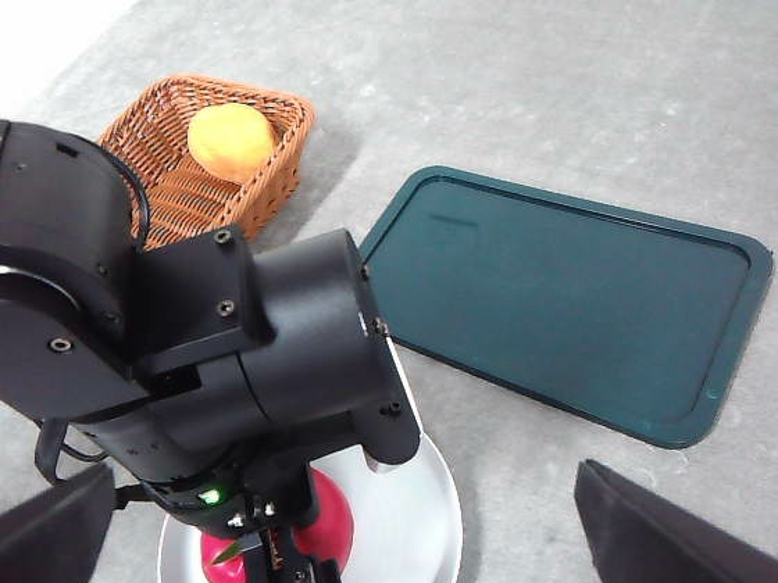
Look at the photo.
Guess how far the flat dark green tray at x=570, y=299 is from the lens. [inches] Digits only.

17

